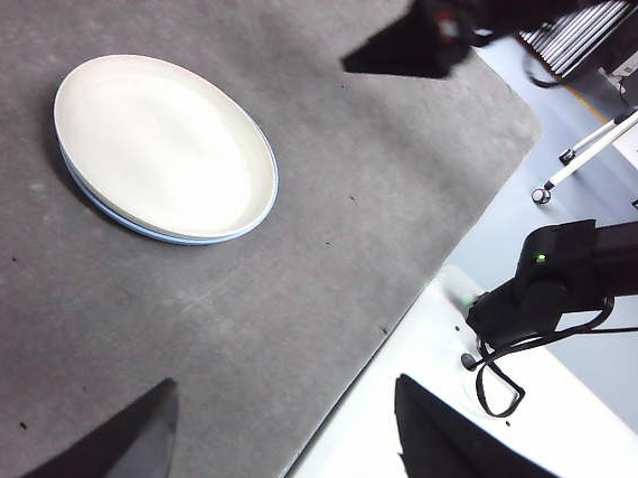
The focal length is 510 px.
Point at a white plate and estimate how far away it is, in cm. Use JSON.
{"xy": [162, 144], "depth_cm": 49.0}
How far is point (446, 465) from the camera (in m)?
0.090
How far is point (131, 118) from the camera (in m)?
0.487
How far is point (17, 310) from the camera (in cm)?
36.1
